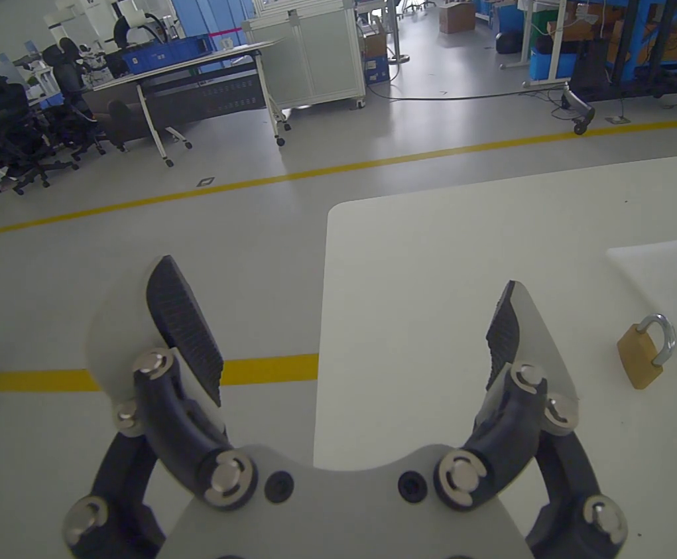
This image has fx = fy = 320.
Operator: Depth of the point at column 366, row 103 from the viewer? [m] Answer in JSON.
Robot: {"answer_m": 2.76}
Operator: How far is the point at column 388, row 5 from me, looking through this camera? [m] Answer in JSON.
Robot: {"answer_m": 3.48}
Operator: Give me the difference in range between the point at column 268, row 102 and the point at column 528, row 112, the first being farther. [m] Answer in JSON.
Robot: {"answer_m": 0.32}
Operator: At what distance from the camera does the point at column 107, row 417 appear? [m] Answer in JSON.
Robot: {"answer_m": 1.17}
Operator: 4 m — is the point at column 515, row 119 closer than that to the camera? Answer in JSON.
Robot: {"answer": true}
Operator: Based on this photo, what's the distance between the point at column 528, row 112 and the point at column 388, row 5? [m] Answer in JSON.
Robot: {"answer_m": 2.59}
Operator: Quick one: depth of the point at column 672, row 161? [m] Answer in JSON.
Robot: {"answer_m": 0.41}
